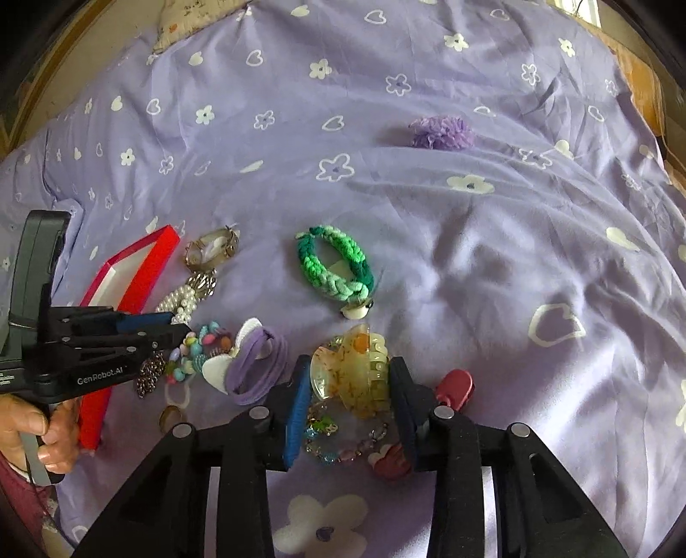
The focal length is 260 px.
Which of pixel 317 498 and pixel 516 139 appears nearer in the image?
pixel 317 498

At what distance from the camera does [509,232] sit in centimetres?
15.5

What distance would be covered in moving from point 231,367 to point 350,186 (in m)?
0.191

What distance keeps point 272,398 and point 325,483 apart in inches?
2.03

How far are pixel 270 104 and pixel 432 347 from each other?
48.5 centimetres

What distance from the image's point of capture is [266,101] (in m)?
0.374

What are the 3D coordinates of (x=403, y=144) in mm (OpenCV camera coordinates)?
(66, -180, 276)

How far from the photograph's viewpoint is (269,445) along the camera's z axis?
67 mm

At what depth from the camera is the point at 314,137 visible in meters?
0.334

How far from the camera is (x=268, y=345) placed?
0.478 feet

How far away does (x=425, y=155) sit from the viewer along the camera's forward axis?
243 millimetres

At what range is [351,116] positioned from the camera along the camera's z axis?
0.339 m

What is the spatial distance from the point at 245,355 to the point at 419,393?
9.9 centimetres

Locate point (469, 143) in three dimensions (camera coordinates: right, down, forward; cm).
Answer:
(13.4, -16.8, 23.6)

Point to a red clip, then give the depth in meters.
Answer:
[455, 386], 0.101 meters

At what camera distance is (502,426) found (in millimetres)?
83

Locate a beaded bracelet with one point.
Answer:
[339,438]

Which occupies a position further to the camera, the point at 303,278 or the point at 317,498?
the point at 303,278

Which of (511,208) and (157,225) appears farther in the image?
(157,225)
